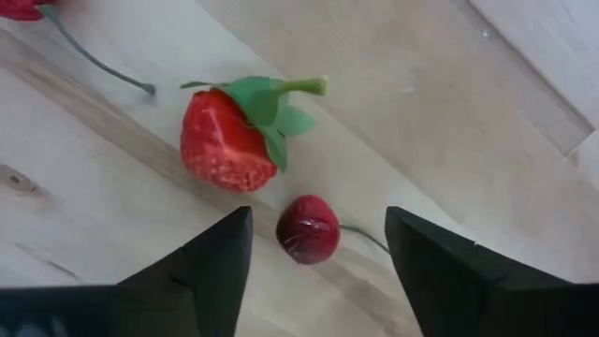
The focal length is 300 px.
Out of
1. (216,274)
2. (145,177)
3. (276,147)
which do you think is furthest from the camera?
(145,177)

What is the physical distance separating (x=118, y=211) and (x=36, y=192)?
30 mm

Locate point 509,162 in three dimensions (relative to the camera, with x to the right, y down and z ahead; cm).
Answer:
(8.0, -0.2, 11.4)

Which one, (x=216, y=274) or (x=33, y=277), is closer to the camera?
(x=216, y=274)

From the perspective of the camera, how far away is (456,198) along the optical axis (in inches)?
4.66

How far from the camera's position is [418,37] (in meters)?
0.098

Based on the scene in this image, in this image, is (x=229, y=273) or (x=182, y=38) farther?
(x=182, y=38)

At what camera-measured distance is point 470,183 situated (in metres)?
0.116

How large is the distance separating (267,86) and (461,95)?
70 mm

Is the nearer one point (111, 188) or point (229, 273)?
point (229, 273)

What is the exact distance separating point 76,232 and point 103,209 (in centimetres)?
1.7

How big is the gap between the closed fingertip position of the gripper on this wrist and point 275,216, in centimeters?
2.2

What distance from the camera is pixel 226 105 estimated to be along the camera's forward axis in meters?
0.082

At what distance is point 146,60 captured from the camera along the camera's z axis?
0.099m

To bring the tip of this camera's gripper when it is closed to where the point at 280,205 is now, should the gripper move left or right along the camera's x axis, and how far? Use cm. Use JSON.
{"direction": "left", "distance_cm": 1.7}

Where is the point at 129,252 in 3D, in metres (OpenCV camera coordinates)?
(-0.069, 0.035, 0.124)

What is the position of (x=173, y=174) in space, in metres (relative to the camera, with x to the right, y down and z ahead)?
(-0.046, 0.003, 0.113)

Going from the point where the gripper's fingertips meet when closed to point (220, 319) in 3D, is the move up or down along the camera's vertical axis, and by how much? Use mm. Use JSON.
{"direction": "down", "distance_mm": 17}

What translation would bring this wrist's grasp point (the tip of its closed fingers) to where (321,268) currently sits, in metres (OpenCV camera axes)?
(-0.001, 0.024, 0.019)

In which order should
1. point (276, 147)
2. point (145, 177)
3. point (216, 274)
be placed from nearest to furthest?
point (216, 274) → point (276, 147) → point (145, 177)

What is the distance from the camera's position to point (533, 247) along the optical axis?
5.00 inches

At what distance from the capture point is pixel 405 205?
0.391 ft

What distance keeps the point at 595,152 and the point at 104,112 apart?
179 millimetres

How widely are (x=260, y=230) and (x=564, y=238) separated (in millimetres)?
127

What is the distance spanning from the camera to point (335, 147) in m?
0.110

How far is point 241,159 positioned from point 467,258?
0.060 m

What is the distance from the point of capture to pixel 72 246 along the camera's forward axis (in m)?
0.123
